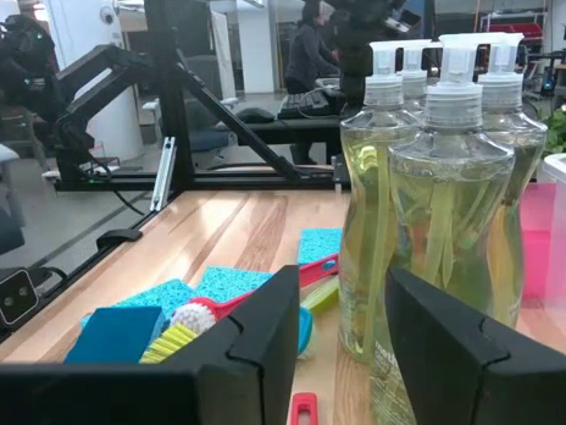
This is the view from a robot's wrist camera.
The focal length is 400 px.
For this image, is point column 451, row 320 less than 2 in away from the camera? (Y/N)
N.

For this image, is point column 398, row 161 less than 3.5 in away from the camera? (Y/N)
N.

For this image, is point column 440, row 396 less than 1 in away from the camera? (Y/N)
N.

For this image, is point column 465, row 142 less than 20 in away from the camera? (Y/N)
Y.

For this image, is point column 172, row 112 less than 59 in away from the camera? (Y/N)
Y.

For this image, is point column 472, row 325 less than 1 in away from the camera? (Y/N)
N.

